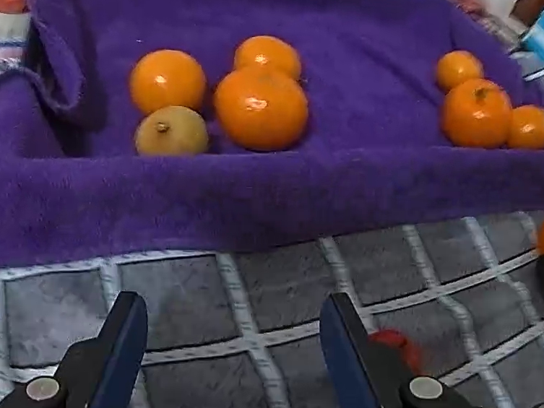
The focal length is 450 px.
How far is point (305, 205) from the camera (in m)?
0.161
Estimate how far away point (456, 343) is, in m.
0.151
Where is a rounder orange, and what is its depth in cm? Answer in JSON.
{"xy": [262, 49], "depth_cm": 21.2}
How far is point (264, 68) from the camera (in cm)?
19.2
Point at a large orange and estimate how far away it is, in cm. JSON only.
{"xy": [262, 108], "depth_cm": 18.2}
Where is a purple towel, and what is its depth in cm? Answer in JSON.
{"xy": [37, 176], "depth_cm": 12.6}
